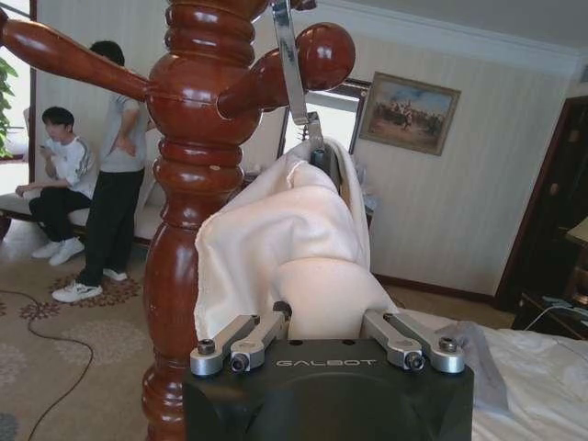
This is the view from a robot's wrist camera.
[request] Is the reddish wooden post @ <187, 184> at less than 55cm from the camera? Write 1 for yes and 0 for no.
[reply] 1
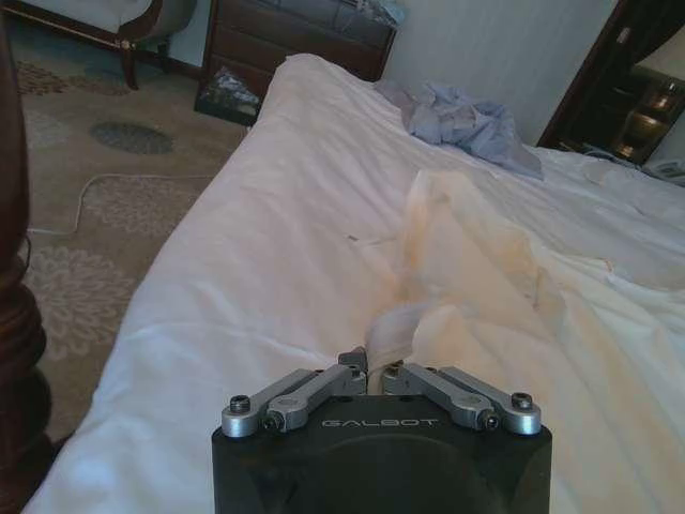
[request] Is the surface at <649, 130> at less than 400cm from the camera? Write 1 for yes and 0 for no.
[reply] 1
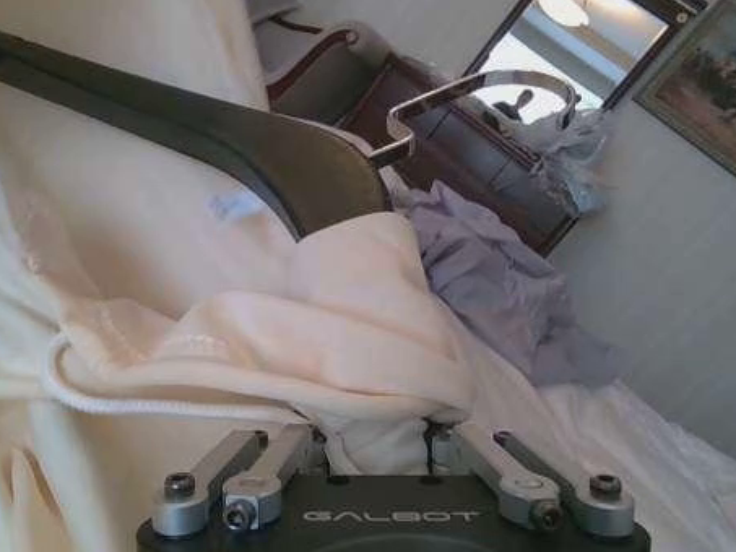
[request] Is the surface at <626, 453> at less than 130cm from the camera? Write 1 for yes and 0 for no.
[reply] 1
